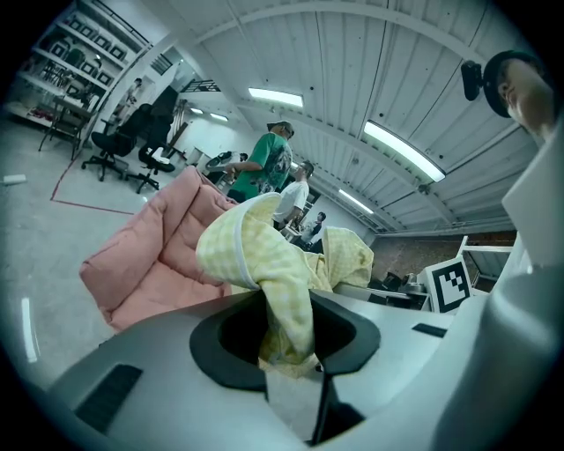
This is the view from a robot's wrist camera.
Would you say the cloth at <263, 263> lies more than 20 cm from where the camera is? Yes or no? no
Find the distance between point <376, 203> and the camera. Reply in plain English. Its depth is about 355 cm.
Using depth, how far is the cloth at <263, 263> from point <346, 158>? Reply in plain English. About 350 cm apart.
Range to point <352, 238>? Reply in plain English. 17 cm or so.
